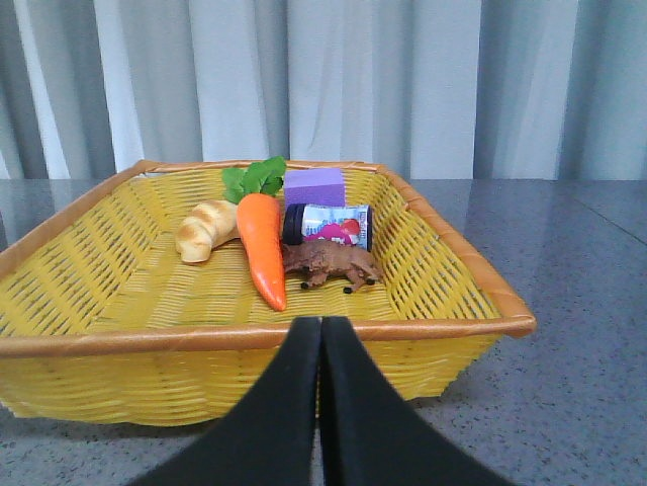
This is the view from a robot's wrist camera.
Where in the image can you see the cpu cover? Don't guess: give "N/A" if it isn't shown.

N/A

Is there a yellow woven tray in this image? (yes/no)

yes

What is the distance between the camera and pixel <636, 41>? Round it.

It's about 26 inches away.

